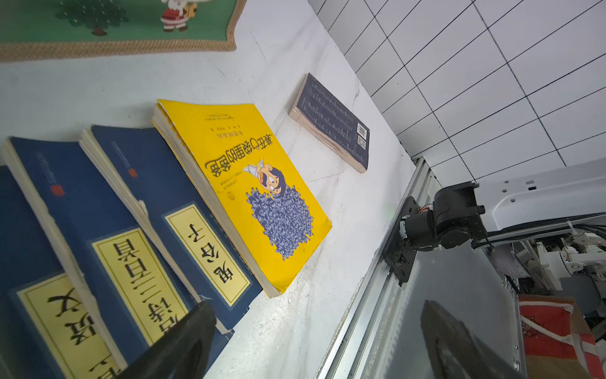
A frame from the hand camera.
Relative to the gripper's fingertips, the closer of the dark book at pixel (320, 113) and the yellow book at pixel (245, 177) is the yellow book.
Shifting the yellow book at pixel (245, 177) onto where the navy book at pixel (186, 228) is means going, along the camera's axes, 3.5 cm left, 4.5 cm down and 5.2 cm back.
